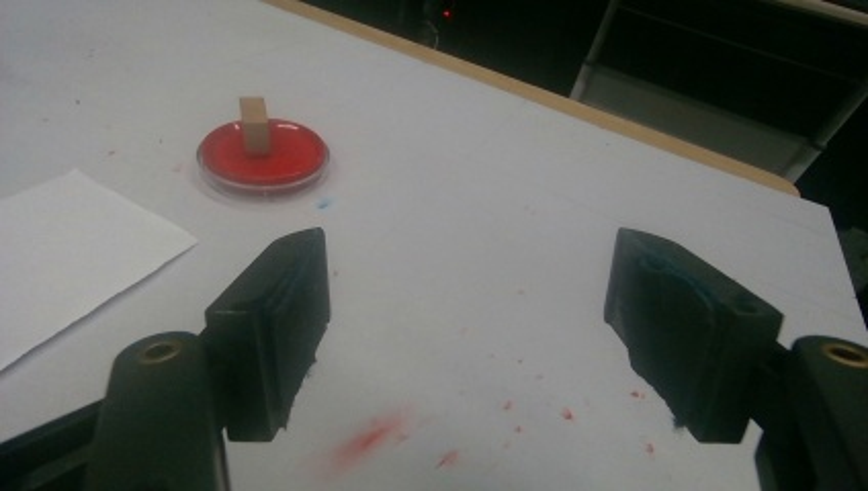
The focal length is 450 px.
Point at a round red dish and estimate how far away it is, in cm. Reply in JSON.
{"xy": [279, 170], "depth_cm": 26.9}
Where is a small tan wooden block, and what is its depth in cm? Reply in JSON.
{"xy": [254, 117], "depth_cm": 26.7}
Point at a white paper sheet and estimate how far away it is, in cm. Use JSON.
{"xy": [84, 242], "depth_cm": 22.1}
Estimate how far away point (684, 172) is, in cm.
39.8
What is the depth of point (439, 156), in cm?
34.2
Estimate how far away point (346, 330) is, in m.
0.211
